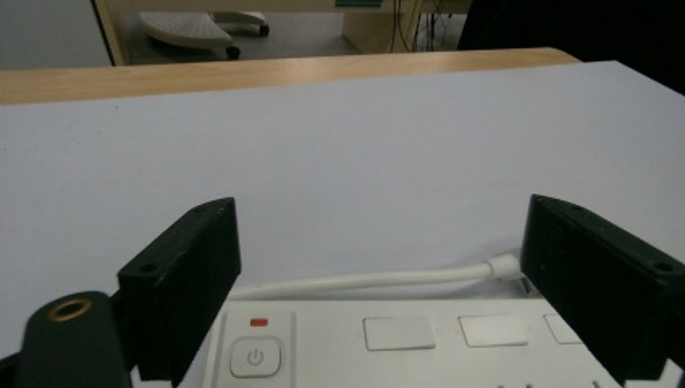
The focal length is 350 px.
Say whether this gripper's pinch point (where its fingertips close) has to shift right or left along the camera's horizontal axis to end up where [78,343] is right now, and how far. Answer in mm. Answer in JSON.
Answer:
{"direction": "left", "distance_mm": 49}

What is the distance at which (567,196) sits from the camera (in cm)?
27.9

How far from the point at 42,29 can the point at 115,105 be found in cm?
106.0

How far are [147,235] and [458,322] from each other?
16.7 centimetres

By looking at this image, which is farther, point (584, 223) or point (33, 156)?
point (33, 156)

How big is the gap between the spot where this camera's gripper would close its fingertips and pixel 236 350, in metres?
0.07

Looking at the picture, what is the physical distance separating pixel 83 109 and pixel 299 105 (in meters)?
0.16

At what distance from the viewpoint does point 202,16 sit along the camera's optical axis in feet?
5.08

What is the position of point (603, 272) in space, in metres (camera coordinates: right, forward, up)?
(0.055, 0.074, -0.017)

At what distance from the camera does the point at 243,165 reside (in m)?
0.24

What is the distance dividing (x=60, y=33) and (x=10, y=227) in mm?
1147

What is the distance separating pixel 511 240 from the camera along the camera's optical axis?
0.767ft

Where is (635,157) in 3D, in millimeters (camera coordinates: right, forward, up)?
(288, 342, 36)

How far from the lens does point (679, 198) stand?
30.2 centimetres

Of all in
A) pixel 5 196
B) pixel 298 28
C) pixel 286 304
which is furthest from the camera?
pixel 298 28

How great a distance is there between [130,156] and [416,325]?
0.683ft

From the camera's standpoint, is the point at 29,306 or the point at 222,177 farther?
the point at 222,177

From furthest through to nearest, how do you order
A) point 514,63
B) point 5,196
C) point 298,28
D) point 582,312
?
point 298,28 → point 514,63 → point 5,196 → point 582,312

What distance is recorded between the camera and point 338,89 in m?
0.34

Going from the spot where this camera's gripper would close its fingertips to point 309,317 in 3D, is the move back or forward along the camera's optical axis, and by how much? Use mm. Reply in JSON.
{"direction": "forward", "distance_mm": 34}

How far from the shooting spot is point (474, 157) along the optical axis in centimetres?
29.5

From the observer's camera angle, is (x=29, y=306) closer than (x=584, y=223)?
No

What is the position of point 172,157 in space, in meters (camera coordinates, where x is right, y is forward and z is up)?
(-0.116, 0.237, 0.025)

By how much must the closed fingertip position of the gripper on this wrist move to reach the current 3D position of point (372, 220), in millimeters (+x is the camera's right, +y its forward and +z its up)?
(9, 113, -10)

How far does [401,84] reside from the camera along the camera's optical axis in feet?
1.22

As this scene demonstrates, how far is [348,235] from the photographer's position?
8.45 inches

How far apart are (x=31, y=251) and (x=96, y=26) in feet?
3.79
